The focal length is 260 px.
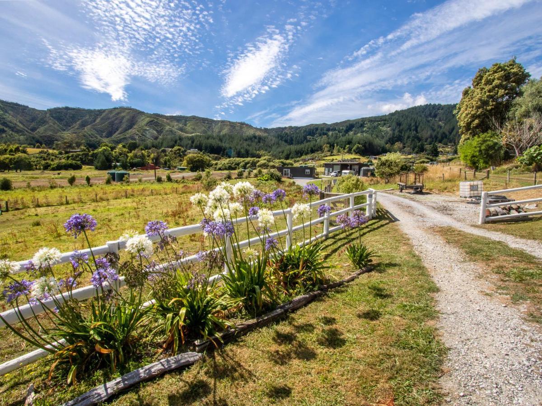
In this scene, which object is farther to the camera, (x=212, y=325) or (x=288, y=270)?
(x=288, y=270)

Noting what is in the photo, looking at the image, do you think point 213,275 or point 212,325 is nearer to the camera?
point 212,325

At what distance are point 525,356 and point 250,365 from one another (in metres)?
3.07

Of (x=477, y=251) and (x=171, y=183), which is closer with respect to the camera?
(x=477, y=251)

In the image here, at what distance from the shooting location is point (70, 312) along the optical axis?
278 cm

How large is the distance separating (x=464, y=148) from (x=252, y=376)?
32.1 metres

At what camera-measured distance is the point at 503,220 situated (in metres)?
9.68

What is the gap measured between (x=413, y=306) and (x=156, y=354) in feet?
12.4

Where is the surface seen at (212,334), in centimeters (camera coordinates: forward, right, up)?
(332, -77, -171)

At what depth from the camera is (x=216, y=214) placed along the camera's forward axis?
12.3 feet

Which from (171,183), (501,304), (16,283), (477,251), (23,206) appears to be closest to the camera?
(16,283)

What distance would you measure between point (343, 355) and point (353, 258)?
298 cm

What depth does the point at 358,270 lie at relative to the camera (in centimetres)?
555

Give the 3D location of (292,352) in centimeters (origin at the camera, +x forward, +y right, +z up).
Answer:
(312, 26, -183)

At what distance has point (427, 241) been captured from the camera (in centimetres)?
767

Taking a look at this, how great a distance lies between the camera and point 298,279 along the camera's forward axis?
15.3ft

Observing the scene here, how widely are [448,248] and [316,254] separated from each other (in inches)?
172

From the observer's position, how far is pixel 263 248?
4184 millimetres

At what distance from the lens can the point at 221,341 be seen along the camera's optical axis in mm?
3191

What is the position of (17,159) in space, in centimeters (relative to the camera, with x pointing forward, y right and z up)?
(7619, -7549, 1300)

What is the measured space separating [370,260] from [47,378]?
5698 mm

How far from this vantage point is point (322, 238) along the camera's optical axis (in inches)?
333

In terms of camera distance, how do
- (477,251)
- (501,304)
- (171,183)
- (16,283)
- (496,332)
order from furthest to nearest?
1. (171,183)
2. (477,251)
3. (501,304)
4. (496,332)
5. (16,283)
